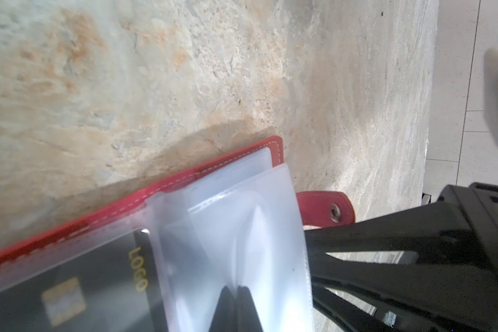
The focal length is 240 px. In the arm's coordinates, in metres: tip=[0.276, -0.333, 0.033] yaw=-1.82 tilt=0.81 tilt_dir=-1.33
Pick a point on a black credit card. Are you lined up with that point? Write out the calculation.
Black credit card: pixel (84, 312)
Spot straight below the gripper: (209, 281)
Gap right in the image ≈ -0.045 m
Gap up in the image ≈ 0.008 m, after correcting for the viewing angle (in raw pixels, the point is below the landing spot)
Image right, in the arm's axes = (cos(yaw), sin(yaw)) = (cos(-1.82), sin(-1.82)) = (-0.247, -0.969)
Image up, in the arm's axes = (-sin(yaw), cos(yaw)) = (0.969, -0.247)
Move = gap right · image right + gap up · image up = -0.045 · (-0.247, -0.969) + 0.008 · (0.969, -0.247) = (0.019, 0.042) m
Goal = tip + move = (0.276, -0.333) + (0.019, 0.042) = (0.295, -0.291) m
Distance to move = √(0.019² + 0.042²) = 0.046 m
Lined up (within 0.02 m)? 0.046 ≥ 0.02, so no
